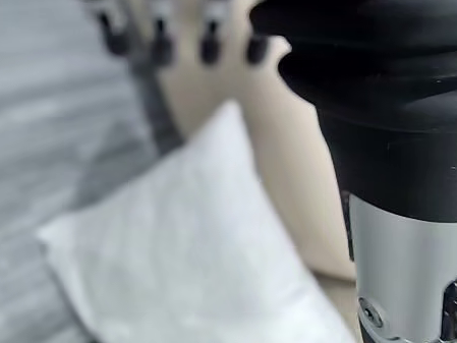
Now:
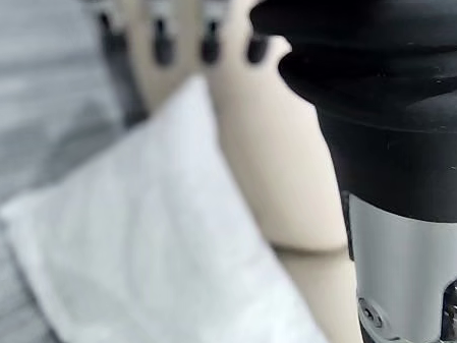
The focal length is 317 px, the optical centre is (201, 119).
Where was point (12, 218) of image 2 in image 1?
[53, 240]
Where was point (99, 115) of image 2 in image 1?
[128, 134]
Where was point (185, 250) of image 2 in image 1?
[228, 277]
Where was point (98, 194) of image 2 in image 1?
[136, 219]
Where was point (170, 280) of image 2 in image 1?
[213, 306]
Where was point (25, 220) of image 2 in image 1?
[65, 242]
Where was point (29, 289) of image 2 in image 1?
[71, 308]
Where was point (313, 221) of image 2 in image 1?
hidden
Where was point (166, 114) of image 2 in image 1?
[202, 140]
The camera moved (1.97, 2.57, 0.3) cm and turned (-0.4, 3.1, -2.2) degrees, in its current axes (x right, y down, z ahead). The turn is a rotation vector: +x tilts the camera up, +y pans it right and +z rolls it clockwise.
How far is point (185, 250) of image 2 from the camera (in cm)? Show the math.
In image 1: (228, 277)
Lens distortion: small
Without the rotation = (228, 277) rotated by (0.4, -3.1, 2.2) degrees = (205, 274)
Shift in y = 274 - 250 = 24 px
Pixels from centre = 274 - 119 = 155 px
Depth = (focal length * move down - pixels from centre * move ahead) / shift = (317 * 2.57 - 155 * 0.3) / 24 = (814.69 - 46.5) / 24 = 768.19 / 24 = 32.0 cm
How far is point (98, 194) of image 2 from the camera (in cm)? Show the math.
In image 1: (136, 219)
Lens distortion: small
Without the rotation = (136, 219) rotated by (0.4, -3.1, 2.2) degrees = (114, 215)
Shift in y = 215 - 194 = 21 px
Pixels from centre = 215 - 119 = 96 px
Depth = (focal length * move down - pixels from centre * move ahead) / shift = (317 * 2.57 - 96 * 0.3) / 21 = (814.69 - 28.8) / 21 = 785.89 / 21 = 37.4 cm
